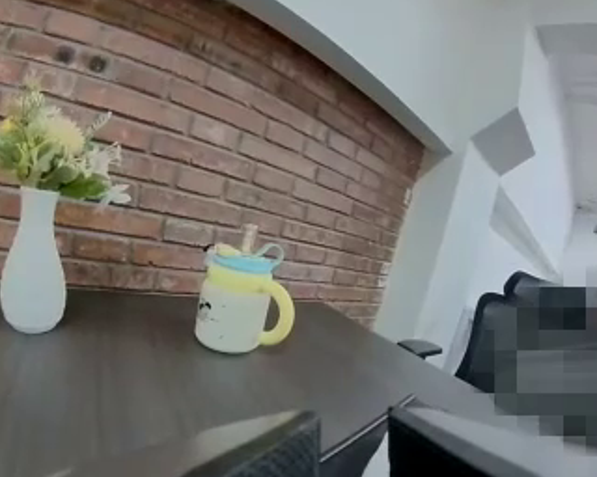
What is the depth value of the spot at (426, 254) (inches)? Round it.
39 in
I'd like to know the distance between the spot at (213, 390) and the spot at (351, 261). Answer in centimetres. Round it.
71 cm
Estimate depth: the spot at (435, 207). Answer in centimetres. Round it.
99 cm
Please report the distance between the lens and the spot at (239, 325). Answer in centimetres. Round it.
44 cm
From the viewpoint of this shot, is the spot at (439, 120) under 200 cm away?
yes
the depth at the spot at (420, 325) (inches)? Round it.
38 in
